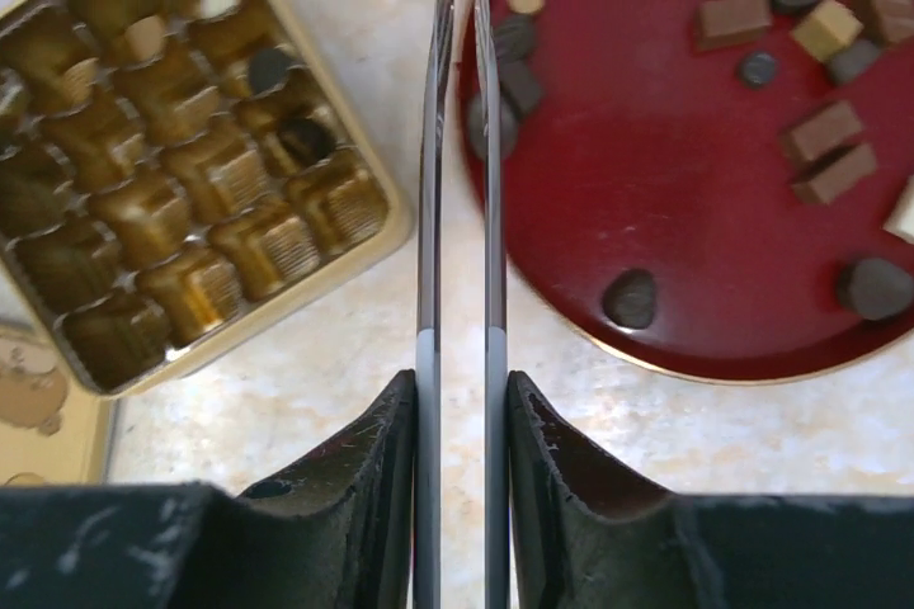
**Hooking the gold tin at (78, 121) and towing it rightward across the picture would take it which way, toward the centre or away from the centre?**
toward the centre

**To move the dark chocolate at (877, 286) off the picture by the shortest route, should it be slid left or right?**
right

